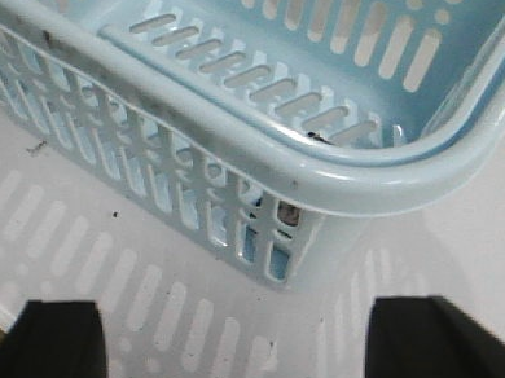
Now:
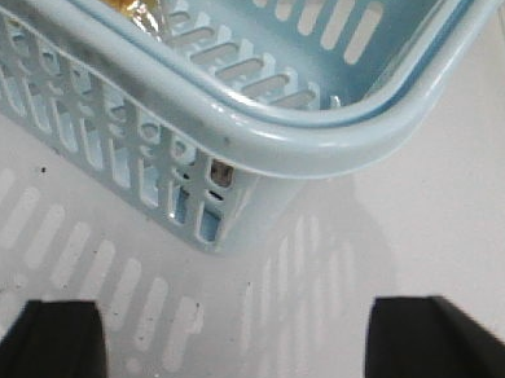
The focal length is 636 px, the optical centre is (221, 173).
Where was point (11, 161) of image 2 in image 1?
[83, 208]
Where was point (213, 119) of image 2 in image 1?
[277, 164]
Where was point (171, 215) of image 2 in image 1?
[240, 254]
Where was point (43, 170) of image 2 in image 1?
[115, 215]
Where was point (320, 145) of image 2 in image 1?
[387, 182]
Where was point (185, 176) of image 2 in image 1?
[252, 215]
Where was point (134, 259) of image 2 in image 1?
[205, 299]
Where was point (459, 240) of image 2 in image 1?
out of view
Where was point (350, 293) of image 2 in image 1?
hidden
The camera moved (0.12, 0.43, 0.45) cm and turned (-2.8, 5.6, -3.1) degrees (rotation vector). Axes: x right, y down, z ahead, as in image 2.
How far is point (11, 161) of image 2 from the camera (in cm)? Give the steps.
In image 1: (83, 208)
Lens distortion: small
Without the rotation = (83, 208) rotated by (2.8, -5.6, 3.1) degrees = (16, 168)
Parallax in y = 168 - 161 = 7 px, too small to triangulate
Depth: about 39.3 cm
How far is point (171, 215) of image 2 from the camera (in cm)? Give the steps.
In image 1: (240, 254)
Lens distortion: small
Without the rotation = (240, 254) rotated by (2.8, -5.6, 3.1) degrees = (174, 222)
Parallax in y = 222 - 215 = 7 px, too small to triangulate
Depth: about 35.8 cm
